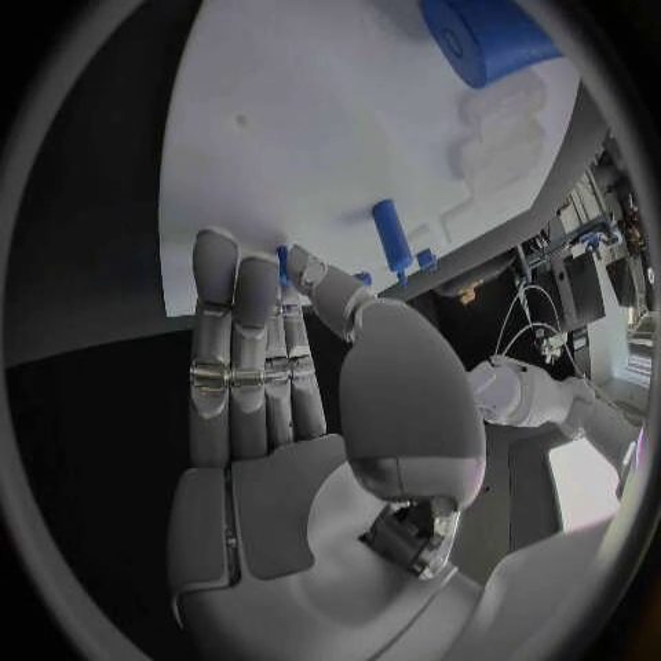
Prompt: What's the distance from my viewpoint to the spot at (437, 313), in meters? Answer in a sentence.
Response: In camera coordinates, the spot at (437, 313) has a depth of 2.558 meters.

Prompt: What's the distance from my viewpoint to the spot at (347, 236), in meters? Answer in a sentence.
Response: In camera coordinates, the spot at (347, 236) has a depth of 0.158 meters.

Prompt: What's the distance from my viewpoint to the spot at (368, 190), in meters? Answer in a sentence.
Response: In camera coordinates, the spot at (368, 190) has a depth of 0.112 meters.

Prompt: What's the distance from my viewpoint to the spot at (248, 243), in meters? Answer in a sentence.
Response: In camera coordinates, the spot at (248, 243) has a depth of 0.118 meters.

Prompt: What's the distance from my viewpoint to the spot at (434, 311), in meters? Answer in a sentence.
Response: In camera coordinates, the spot at (434, 311) has a depth of 2.455 meters.

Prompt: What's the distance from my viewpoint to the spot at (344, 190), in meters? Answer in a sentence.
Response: In camera coordinates, the spot at (344, 190) has a depth of 0.107 meters.

